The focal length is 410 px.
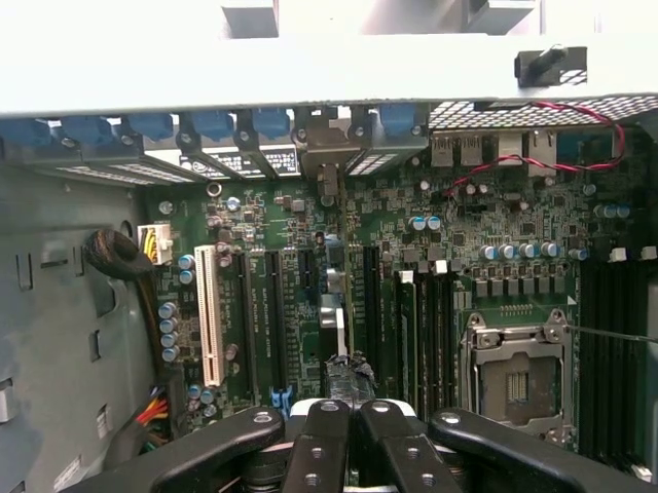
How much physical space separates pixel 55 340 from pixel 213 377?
0.330 feet

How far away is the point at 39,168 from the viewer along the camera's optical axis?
0.152 metres

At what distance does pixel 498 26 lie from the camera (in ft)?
0.808

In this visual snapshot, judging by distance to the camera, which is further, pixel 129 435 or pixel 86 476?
pixel 129 435

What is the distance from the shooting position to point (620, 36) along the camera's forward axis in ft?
0.345

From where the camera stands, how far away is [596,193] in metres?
0.260

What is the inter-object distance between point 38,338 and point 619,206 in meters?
0.323

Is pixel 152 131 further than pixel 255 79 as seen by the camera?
Yes

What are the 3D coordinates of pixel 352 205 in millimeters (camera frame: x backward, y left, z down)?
(-254, -15, -28)

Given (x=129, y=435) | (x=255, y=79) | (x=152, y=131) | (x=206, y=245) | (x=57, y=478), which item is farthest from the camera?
(x=206, y=245)

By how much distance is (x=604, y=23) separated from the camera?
0.887 ft

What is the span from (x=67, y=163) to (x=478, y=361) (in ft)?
0.809

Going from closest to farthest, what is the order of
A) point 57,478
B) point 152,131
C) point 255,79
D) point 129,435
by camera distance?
point 255,79 < point 152,131 < point 57,478 < point 129,435

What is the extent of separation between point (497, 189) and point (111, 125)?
0.711 feet

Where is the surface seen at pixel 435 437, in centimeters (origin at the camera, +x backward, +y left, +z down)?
(-9.6, -2.5, 4.4)

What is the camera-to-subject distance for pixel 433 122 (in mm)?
204

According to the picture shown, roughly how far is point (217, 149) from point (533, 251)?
20.3 centimetres

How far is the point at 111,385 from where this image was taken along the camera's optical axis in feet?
0.683

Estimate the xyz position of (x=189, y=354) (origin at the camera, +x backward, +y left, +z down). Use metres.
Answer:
(-0.256, 0.088, 0.066)

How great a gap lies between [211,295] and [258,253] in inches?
1.51

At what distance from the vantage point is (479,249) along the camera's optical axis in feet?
0.850

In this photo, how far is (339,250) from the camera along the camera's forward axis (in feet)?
0.617

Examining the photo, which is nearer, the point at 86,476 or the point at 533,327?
the point at 86,476
